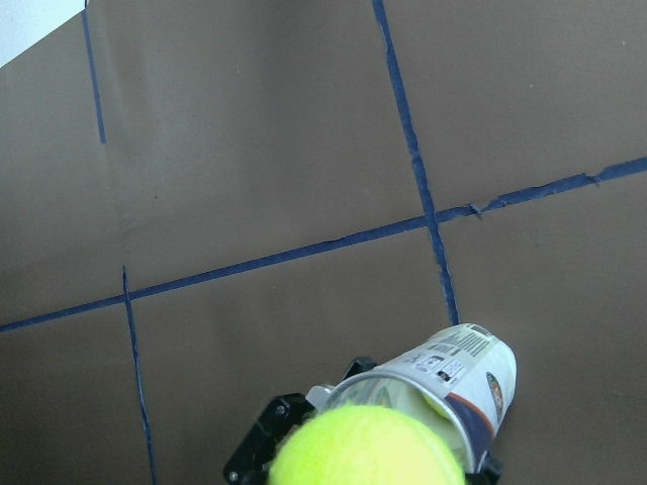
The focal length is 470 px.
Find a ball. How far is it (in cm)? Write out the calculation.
Pixel: (354, 445)
Edges: (283, 445), (445, 445)
Size in pixels = 445 - 283 = 162 px
Physical size: about 5.2 cm
Distance = focal length * physical size / size in pixels = 470 * 5.2 / 162 = 15.1 cm
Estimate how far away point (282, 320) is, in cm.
48.8
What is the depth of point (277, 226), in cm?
49.3
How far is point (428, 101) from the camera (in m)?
0.422
